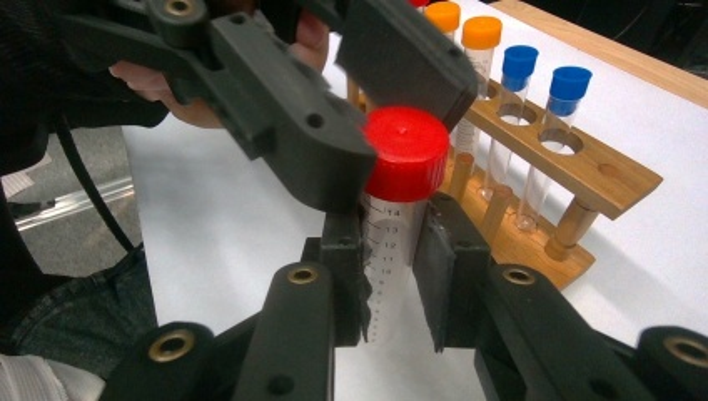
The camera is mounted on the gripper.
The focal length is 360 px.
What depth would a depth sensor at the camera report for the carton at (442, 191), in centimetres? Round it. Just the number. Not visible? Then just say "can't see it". can't see it
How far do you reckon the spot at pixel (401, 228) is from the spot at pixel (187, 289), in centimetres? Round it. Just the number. 21
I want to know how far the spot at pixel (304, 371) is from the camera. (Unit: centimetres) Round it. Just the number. 5
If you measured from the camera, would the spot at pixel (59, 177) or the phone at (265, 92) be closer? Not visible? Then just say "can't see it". can't see it
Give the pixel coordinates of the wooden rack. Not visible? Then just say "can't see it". (576, 176)
